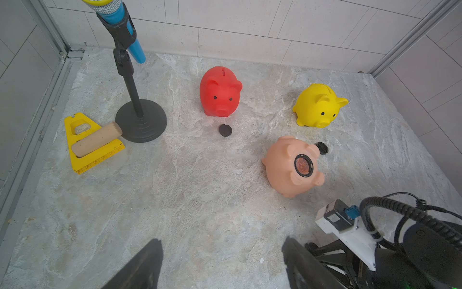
Looking from the camera, should the label 'the yellow triangular toy is on the right of the yellow pig at pixel column 317, row 106' be rejected?
yes
Would a hand coming straight in from the right edge of the frame pass the yellow pig at pixel column 317, row 106's horizontal position before reaching the red pig at pixel column 219, row 92's?
yes
When listing objects in order starting from the image's left edge, does the yellow triangular toy come after or before the gripper?
before
Suppose the peach pig at pixel column 287, row 170 was the goal and the gripper had been traveling to the left as the camera sees it. Has it overshot or stopped short?
overshot
